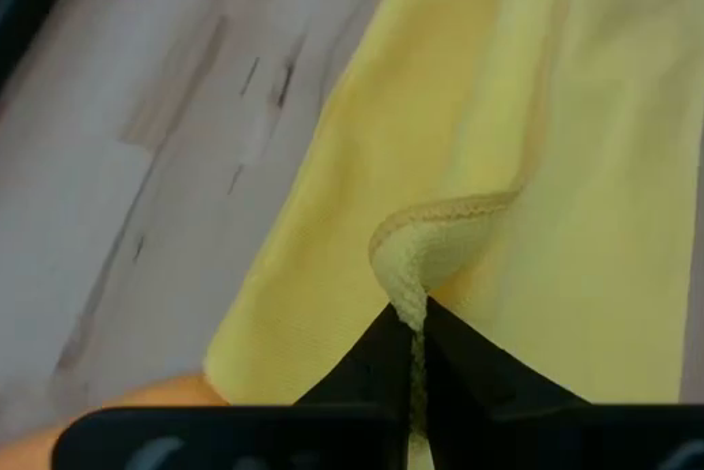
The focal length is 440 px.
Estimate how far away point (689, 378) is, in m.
0.194
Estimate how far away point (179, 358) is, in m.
0.191
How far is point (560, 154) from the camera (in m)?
0.219
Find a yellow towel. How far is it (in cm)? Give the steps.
Pixel: (564, 68)
Edges: (289, 197), (695, 197)
Size in the image = 695 - 289 = 406 px
Actual size ≈ 19.9 cm
Distance = focal length · actual size / size in the image = 440 · 19.9 / 406 = 21.6 cm
